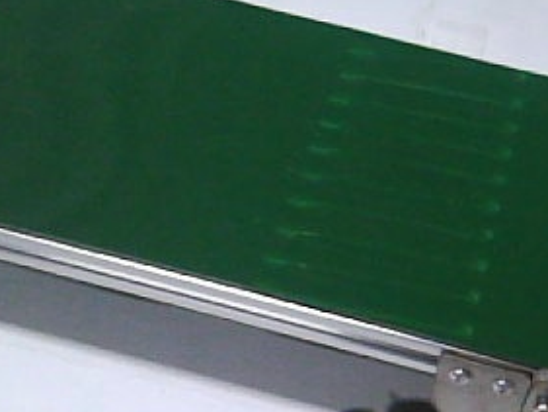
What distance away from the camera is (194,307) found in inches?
14.08

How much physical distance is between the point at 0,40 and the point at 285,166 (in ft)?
0.46

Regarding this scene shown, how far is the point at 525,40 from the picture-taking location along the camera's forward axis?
535 millimetres

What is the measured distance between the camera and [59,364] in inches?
16.14

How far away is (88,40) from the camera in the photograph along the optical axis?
1.403ft

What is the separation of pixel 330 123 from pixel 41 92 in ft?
0.39

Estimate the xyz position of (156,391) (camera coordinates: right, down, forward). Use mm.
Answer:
(-48, 76, 401)

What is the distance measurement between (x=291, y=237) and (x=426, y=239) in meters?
0.05

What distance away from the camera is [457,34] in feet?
1.77

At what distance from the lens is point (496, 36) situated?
0.54 meters

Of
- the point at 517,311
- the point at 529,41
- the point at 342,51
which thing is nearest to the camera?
the point at 517,311

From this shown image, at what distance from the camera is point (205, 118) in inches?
15.72

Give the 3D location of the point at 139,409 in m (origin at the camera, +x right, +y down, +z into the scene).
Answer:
(-0.054, 0.082, 0.396)

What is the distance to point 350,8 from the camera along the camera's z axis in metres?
0.55

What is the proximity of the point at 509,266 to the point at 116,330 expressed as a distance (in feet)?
0.56

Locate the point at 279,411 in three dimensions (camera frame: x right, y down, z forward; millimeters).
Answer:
(3, 84, 395)

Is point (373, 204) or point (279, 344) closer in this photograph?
point (373, 204)

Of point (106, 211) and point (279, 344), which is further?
point (279, 344)

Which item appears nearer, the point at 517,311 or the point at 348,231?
the point at 517,311

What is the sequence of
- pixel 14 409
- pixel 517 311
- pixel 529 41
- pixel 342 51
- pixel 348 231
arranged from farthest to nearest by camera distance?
pixel 529 41 → pixel 342 51 → pixel 14 409 → pixel 348 231 → pixel 517 311

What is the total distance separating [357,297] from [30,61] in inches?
6.99

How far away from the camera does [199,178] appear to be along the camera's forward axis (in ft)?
1.25
